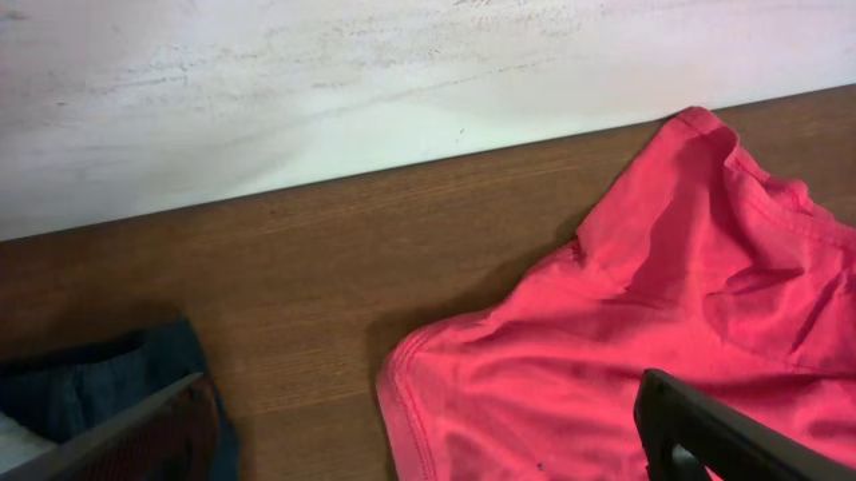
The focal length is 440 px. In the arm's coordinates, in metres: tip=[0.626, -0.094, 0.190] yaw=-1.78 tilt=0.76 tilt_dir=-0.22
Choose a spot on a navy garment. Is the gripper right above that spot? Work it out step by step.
Navy garment: at (67, 388)
Going straight down, the gripper lands at: (424, 382)
Offset right in the picture ≈ -0.186 m
Offset up in the picture ≈ -0.005 m
Picture right, in the arm's axes = (cos(yaw), sin(yaw)) = (cos(-1.78), sin(-1.78)) = (-0.208, -0.978)
Picture up, in the arm's axes = (-sin(yaw), cos(yaw)) = (0.978, -0.208)
Move = offset right * picture right + offset up * picture up = -0.186 * (-0.208, -0.978) + (-0.005) * (0.978, -0.208) = (0.034, 0.183) m
Target = tip + move = (0.626, -0.094) + (0.034, 0.183) = (0.660, 0.089) m
Length of the move = sqrt(0.034^2 + 0.183^2) = 0.186 m
Lined up (within 0.02 m)? 0.186 >= 0.02, so no
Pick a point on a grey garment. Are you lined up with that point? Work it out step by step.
Grey garment: at (24, 446)
Going straight down, the gripper lands at: (424, 382)
Offset right in the picture ≈ -0.192 m
Offset up in the picture ≈ -0.031 m
Picture right, in the arm's axes = (cos(yaw), sin(yaw)) = (cos(-1.78), sin(-1.78)) = (-0.208, -0.978)
Picture up, in the arm's axes = (-sin(yaw), cos(yaw)) = (0.978, -0.208)
Move = offset right * picture right + offset up * picture up = -0.192 * (-0.208, -0.978) + (-0.031) * (0.978, -0.208) = (0.010, 0.194) m
Target = tip + move = (0.626, -0.094) + (0.010, 0.194) = (0.636, 0.100) m
Length of the move = sqrt(0.010^2 + 0.194^2) = 0.194 m
Lined up (within 0.02 m)? 0.194 >= 0.02, so no
